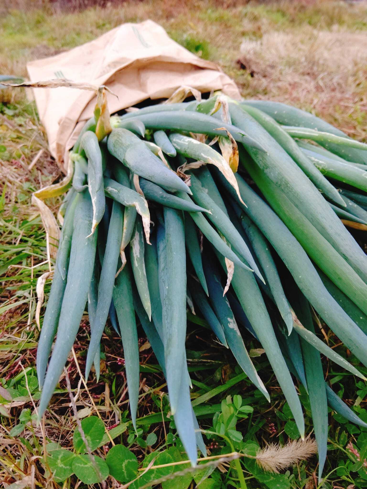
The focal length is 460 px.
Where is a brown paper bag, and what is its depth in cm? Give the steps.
Location: (124, 76)
Edge pixels: (35, 102), (215, 64)
Size in the image = √((215 - 35)² + (102 - 64)²) = 184 px
Physical size ≈ 35.8 cm
Depth = focal length × physical size / size in the image = 460 × 35.8 / 184 = 89.5 cm
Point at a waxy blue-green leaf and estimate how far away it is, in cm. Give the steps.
Location: (71, 295)
Edge pixels: (40, 418), (89, 195)
Size in the image = √((89 - 40)² + (418 - 195)²) = 228 px
Physical size ≈ 23.8 cm
Depth = focal length × physical size / size in the image = 460 × 23.8 / 228 = 48.0 cm
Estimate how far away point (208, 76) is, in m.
0.903
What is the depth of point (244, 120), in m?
0.610
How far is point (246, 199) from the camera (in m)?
0.565
